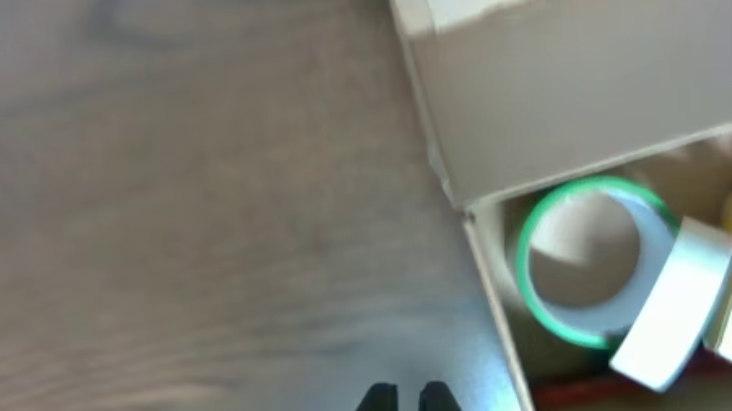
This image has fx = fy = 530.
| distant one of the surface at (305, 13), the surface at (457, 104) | The surface at (305, 13). |
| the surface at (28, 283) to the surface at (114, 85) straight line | 5.9 inches. |
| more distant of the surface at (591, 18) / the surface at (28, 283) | The surface at (28, 283). |
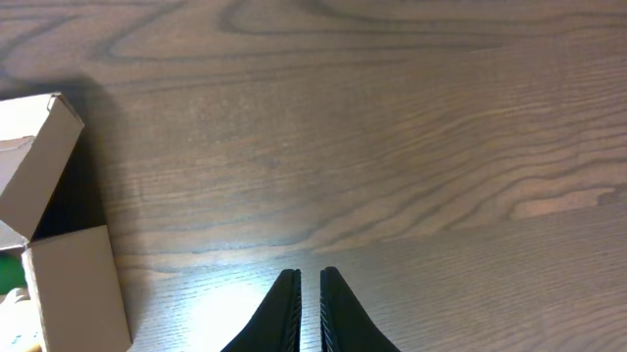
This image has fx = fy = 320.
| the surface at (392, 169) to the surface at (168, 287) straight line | 10.7 inches. |
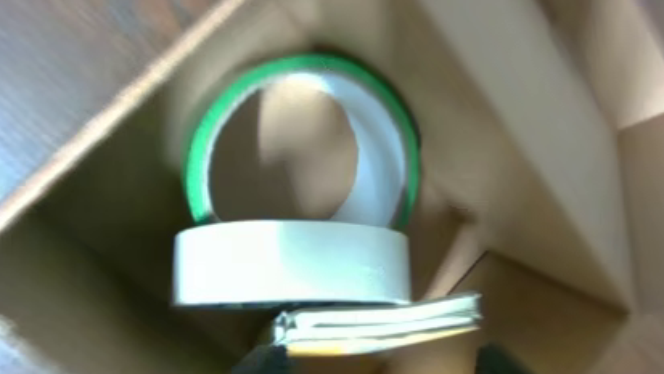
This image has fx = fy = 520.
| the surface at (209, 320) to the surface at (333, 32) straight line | 5.5 inches. |
